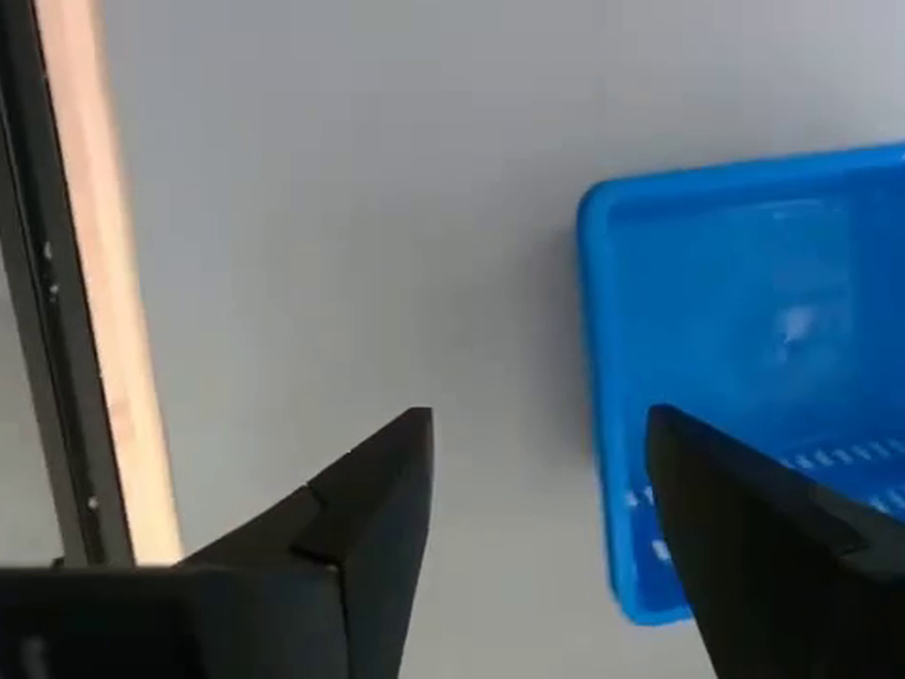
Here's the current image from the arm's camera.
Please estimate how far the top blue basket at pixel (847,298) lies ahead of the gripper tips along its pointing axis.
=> Around 0.105 metres.
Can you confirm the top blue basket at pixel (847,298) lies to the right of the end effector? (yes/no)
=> Yes.
